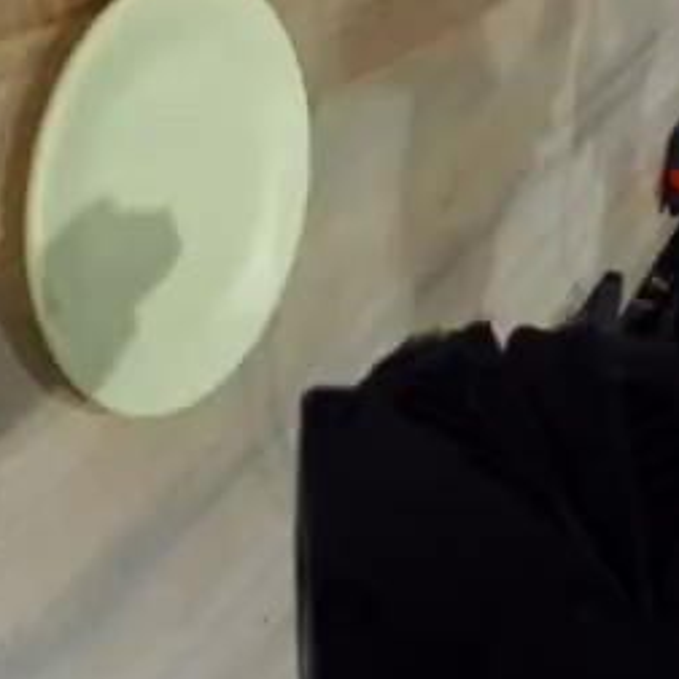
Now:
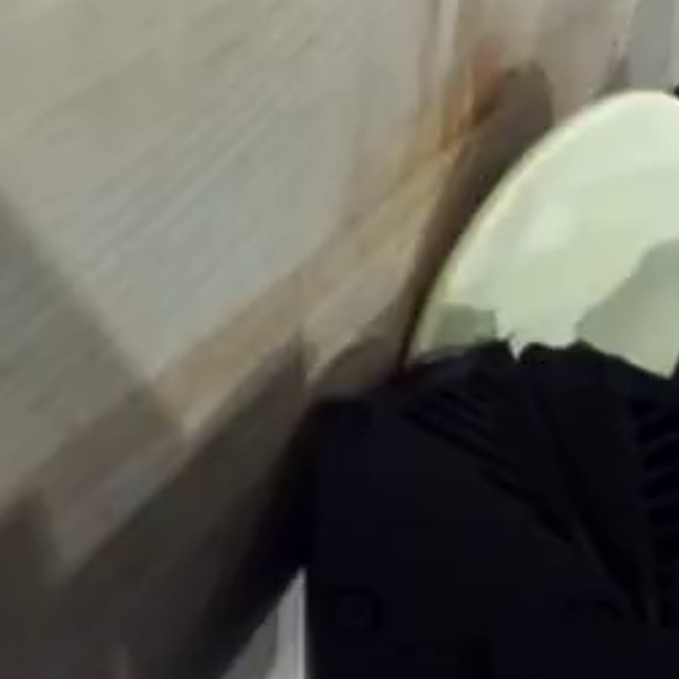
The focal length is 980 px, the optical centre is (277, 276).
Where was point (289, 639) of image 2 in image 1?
out of view
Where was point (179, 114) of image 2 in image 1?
out of view
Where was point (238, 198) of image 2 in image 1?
out of view
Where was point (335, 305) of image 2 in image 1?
out of view
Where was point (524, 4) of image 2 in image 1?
out of view
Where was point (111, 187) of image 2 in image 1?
out of view
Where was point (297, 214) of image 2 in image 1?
out of view
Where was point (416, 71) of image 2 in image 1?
out of view
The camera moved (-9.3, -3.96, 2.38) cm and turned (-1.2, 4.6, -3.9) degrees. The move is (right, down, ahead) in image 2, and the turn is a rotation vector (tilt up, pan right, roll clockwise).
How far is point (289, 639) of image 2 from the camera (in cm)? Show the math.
Match in image 1: out of view, so can't triangulate
Depth by eye ≈ 18.2 cm
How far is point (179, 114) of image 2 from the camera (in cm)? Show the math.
Match in image 1: out of view, so can't triangulate
Depth by eye ≈ 9.9 cm
